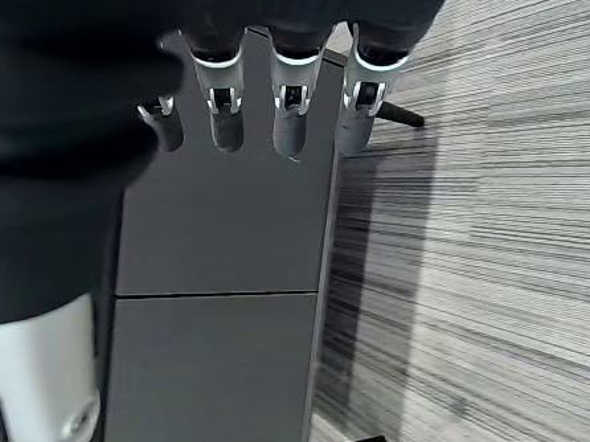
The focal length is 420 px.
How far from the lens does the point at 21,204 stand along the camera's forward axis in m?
0.057

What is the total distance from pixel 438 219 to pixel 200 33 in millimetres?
772

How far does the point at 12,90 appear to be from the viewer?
0.051m

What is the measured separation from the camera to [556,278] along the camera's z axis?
648 mm

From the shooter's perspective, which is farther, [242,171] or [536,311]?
[536,311]

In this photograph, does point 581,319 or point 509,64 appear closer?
point 581,319

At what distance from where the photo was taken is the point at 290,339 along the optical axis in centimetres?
64.1

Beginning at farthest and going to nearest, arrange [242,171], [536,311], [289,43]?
1. [536,311]
2. [242,171]
3. [289,43]

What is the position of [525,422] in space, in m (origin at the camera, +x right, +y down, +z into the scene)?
(0.346, 0.306, 0.651)

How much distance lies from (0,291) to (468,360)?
0.790 meters

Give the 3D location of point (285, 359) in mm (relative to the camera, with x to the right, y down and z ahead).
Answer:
(-16, 215, 638)

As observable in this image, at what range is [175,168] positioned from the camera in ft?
1.710

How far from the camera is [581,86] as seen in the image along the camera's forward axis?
661 millimetres

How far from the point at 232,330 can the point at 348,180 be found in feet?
1.823

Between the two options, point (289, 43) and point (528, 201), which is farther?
point (528, 201)

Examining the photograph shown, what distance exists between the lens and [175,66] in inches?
3.07

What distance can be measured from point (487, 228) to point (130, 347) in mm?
600

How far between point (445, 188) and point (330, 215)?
271mm

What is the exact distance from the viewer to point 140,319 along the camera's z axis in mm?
507

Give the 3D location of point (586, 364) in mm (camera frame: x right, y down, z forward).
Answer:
(397, 198, 602)

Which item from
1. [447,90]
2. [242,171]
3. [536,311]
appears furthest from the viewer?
[447,90]

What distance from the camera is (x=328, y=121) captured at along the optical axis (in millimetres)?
655

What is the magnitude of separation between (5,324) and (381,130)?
37.68 inches
